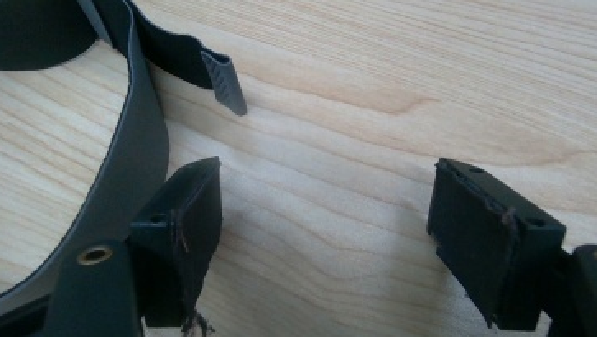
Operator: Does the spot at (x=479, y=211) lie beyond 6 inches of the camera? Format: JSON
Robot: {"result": false}
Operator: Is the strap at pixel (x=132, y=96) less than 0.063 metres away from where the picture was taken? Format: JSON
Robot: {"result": false}
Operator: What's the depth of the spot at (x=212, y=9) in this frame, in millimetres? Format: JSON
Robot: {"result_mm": 158}
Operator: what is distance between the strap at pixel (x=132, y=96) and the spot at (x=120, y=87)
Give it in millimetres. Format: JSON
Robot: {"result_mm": 49}
